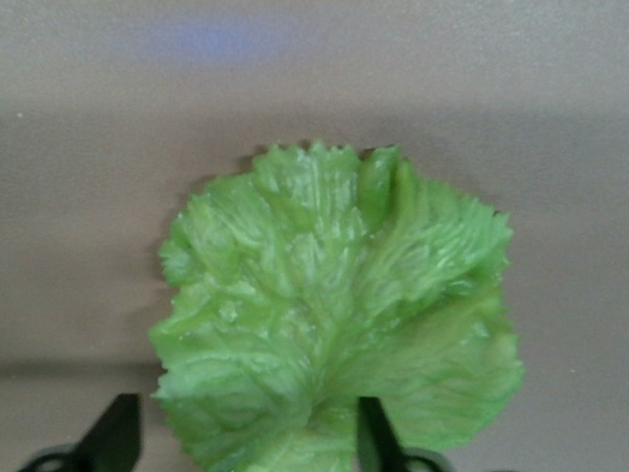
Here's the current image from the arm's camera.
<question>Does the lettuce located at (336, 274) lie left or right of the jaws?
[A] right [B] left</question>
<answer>[A] right</answer>
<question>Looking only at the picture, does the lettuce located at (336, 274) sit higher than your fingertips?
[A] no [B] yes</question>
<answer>[B] yes</answer>
